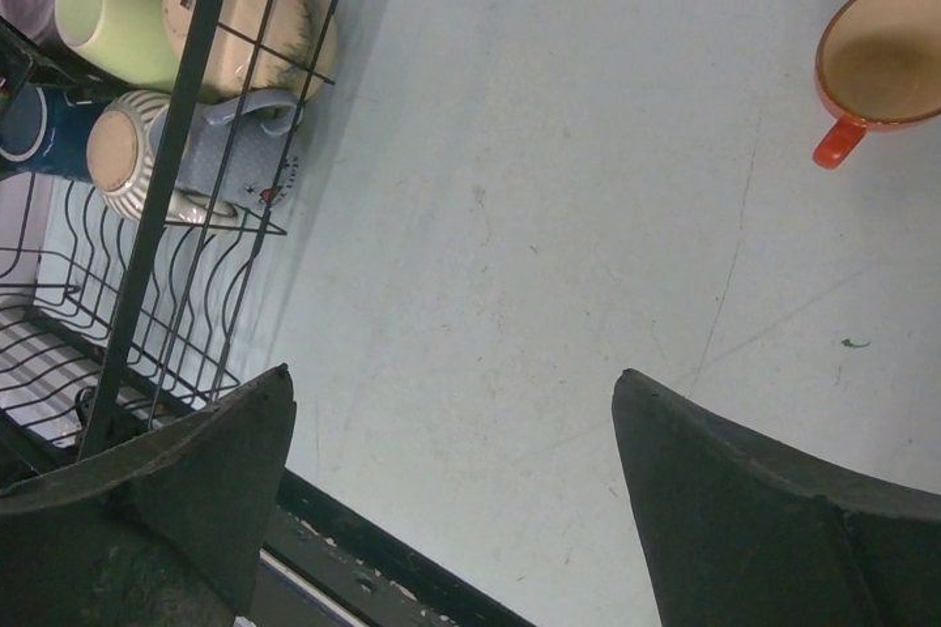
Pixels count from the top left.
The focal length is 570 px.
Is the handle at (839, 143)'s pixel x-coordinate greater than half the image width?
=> yes
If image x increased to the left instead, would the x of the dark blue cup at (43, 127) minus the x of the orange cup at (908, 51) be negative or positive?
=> positive
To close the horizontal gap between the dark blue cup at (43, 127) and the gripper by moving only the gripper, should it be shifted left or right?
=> left
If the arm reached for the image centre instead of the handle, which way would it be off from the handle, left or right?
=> left
